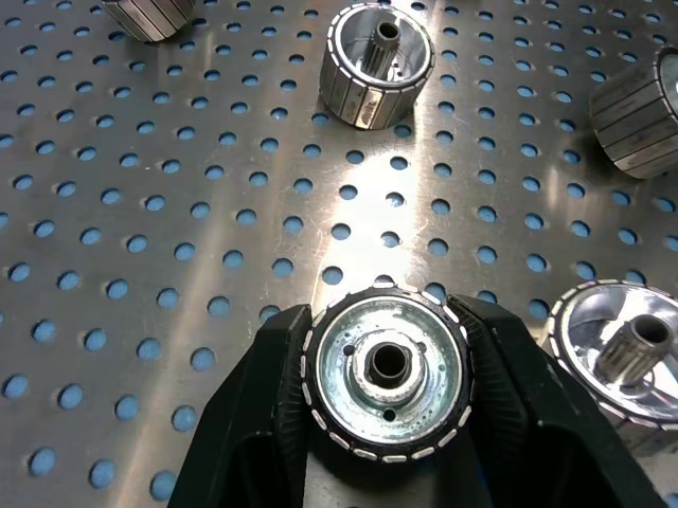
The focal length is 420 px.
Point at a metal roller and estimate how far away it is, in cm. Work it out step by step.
Pixel: (634, 106)
Edges: (634, 66), (634, 176)
Size in pixels = 176 - 66 = 110 px
True size ≈ 3.5 cm
Depth = focal length · true size / size in pixels = 420 · 3.5 / 110 = 13.4 cm
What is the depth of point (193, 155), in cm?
14.1
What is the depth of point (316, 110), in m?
0.152
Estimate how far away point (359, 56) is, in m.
0.138
